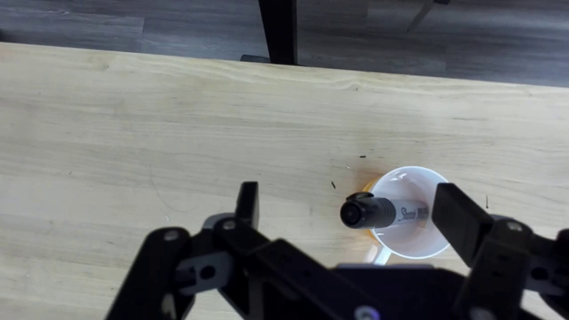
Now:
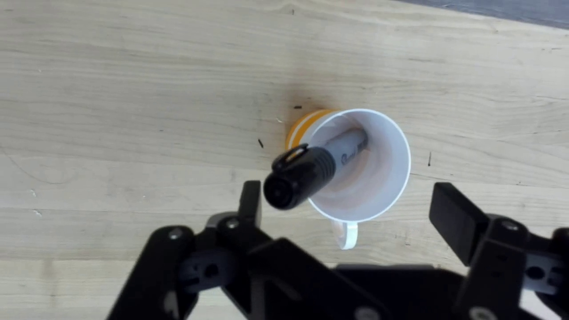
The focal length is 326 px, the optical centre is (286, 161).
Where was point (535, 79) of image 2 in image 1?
out of view
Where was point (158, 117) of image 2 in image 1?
[257, 164]
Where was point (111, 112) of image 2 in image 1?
[226, 160]
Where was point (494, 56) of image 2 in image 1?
[533, 113]
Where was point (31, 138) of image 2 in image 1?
[172, 178]
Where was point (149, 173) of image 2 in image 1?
hidden
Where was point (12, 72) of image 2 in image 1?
[169, 134]
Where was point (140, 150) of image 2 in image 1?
hidden
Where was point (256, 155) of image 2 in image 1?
[329, 194]
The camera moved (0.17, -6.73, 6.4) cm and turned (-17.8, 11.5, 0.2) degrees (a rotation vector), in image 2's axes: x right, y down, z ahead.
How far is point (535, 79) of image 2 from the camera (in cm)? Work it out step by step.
Match in image 1: out of view, so can't triangulate
Depth by eye ≈ 30.7 cm
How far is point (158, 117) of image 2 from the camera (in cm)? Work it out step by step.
Match in image 1: (257, 164)
Lens distortion: small
With the camera's turn undone = (257, 164) rotated by (17.8, -11.5, -0.2) degrees = (185, 57)
Disparity in y = 57 − 117 = -60 px
Pixels from centre = 57 − 161 = -104 px
Depth = (focal length × move down − pixels from centre × move ahead) / disparity = (326 × (-6.73) − (-104) × 6.4) / (-60) = (-2193.98 − (-665.6)) / (-60) = -1528.38 / (-60) = 25.5 cm
